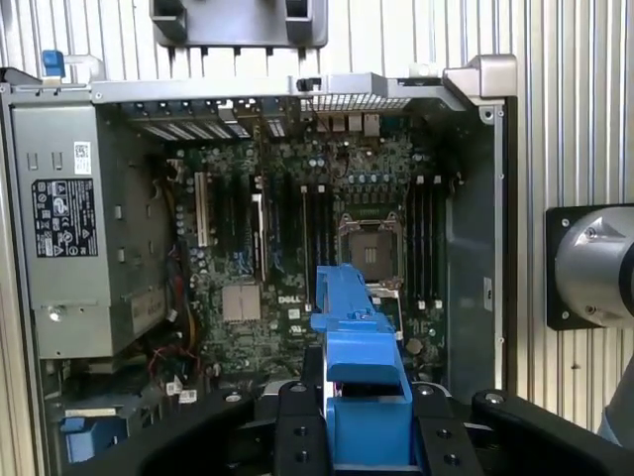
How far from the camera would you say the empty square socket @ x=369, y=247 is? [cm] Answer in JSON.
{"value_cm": 47.9}
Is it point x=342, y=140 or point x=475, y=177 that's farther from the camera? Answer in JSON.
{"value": "point x=342, y=140"}
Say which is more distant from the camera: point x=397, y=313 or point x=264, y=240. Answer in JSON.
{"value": "point x=397, y=313"}
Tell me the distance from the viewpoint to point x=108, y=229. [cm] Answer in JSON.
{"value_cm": 33.2}
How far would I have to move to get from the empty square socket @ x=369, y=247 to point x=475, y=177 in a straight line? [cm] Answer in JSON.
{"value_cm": 14.9}
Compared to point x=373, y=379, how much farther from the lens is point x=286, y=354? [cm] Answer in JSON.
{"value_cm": 38.4}
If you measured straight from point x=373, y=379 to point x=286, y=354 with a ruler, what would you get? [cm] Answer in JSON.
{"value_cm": 40.1}
